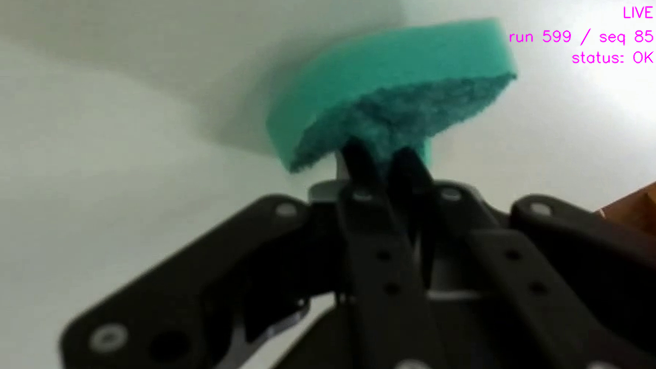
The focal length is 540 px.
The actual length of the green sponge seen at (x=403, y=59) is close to 0.06 meters.
